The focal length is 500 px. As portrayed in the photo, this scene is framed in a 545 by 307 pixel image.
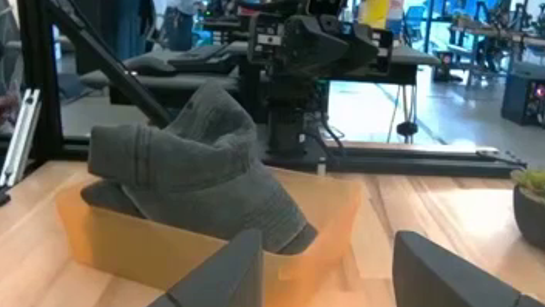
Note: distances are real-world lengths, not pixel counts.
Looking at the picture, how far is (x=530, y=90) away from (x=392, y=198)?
386.0cm

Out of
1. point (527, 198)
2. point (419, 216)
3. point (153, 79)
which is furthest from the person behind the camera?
point (153, 79)

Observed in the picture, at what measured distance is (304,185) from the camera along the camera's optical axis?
0.558m

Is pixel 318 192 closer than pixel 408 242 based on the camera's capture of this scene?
No

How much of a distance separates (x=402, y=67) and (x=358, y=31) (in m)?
0.538

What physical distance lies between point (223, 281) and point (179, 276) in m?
0.374

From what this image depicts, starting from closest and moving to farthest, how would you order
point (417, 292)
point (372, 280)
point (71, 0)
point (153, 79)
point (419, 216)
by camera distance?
point (417, 292) < point (372, 280) < point (419, 216) < point (71, 0) < point (153, 79)

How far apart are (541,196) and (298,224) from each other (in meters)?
0.275

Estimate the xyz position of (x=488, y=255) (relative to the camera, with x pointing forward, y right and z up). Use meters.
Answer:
(0.528, 0.232, -0.110)

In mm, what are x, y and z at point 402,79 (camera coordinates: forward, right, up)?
(1097, 285, 162)

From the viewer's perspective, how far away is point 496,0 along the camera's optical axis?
4.489m

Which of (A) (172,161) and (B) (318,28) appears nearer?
(A) (172,161)

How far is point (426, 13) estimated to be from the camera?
4.619 metres

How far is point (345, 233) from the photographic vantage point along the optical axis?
503 mm

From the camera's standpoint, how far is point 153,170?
0.417m

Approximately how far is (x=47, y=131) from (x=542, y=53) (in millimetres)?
4278

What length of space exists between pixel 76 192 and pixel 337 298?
256 mm

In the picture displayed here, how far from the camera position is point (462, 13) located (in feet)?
14.980

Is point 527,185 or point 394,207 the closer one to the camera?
point 527,185

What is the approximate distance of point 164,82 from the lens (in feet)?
3.500

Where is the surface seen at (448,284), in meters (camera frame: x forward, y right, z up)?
(0.078, 0.028, -0.021)

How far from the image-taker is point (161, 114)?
802 millimetres

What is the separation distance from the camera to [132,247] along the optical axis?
445 millimetres
